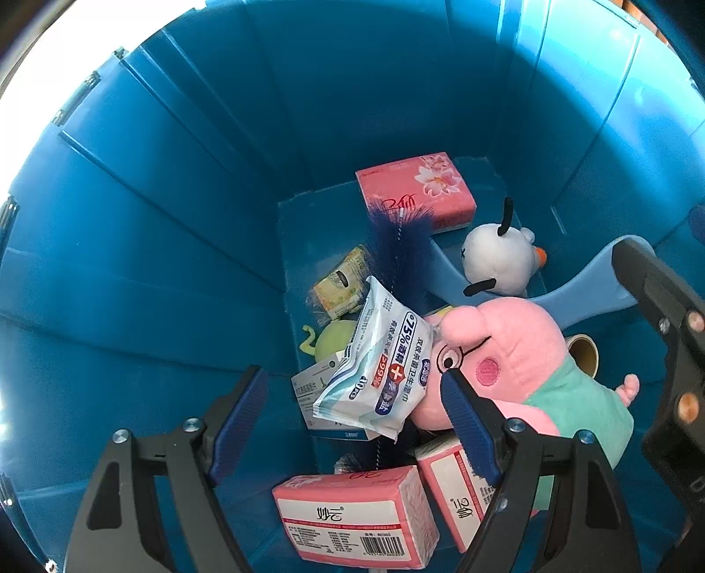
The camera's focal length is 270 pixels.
Tell me which of the spot at (309, 160) and the dark blue bottle brush at (397, 247) sits nearer to the lens. Return JSON. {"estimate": "dark blue bottle brush at (397, 247)"}
What's the distance to the orange beak at (541, 257) from the camera position? (Unit: centimeters) Return JSON. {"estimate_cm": 21.2}
If I'm looking through this camera, how far away is the spot at (265, 190)? (Unit: centimeters) Return JSON. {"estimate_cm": 28.8}
Please tell me the depth of the spot at (497, 347) as seen from the camera. (Unit: centimeters) Return JSON. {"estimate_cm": 14.3}
How far into the scene is the spot at (502, 332), counting from the camera? (Unit: centimeters) Return JSON. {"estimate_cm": 14.1}
